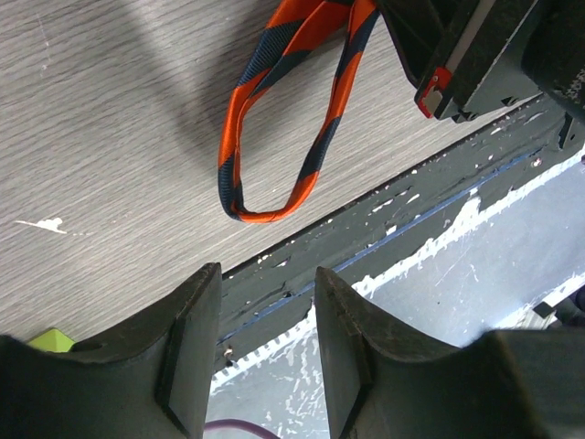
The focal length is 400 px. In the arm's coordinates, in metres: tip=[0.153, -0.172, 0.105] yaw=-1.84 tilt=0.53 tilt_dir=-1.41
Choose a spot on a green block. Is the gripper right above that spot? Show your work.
Green block: at (51, 342)
Spot straight below the gripper: (187, 160)
Gap right in the image ≈ -0.100 m
Gap up in the image ≈ -0.095 m
Image right, in the arm's axes = (cos(yaw), sin(yaw)) = (cos(-1.84), sin(-1.84)) = (-0.266, -0.964)
Image up, in the arm's axes = (-sin(yaw), cos(yaw)) = (0.964, -0.266)
Move = gap right × image right + gap up × image up = -0.100 × (-0.266, -0.964) + (-0.095) × (0.964, -0.266) = (-0.065, 0.122) m
Target = tip + move = (0.153, -0.172) + (-0.065, 0.122) = (0.088, -0.050) m
Length of the move = √((-0.065)² + 0.122²) = 0.138 m
Lined up (within 0.02 m)? 0.138 ≥ 0.02, so no
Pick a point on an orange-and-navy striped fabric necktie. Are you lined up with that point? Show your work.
Orange-and-navy striped fabric necktie: at (306, 20)
Spot straight below the gripper: (187, 160)
Gap right in the image ≈ 0.060 m
Gap up in the image ≈ 0.067 m
Image right, in the arm's axes = (cos(yaw), sin(yaw)) = (cos(-1.84), sin(-1.84)) = (-0.266, -0.964)
Image up, in the arm's axes = (-sin(yaw), cos(yaw)) = (0.964, -0.266)
Move = gap right × image right + gap up × image up = 0.060 × (-0.266, -0.964) + 0.067 × (0.964, -0.266) = (0.049, -0.076) m
Target = tip + move = (0.153, -0.172) + (0.049, -0.076) = (0.202, -0.248) m
Length of the move = √(0.049² + (-0.076)²) = 0.090 m
Lined up (within 0.02 m)? 0.090 ≥ 0.02, so no
